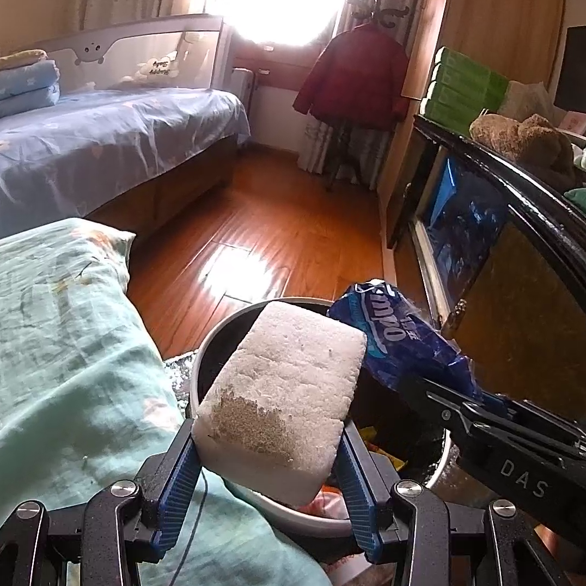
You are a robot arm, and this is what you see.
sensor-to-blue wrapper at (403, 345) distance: 17.0 centimeters
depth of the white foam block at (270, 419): 10.3 centimeters
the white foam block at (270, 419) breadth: 4.5 centimeters
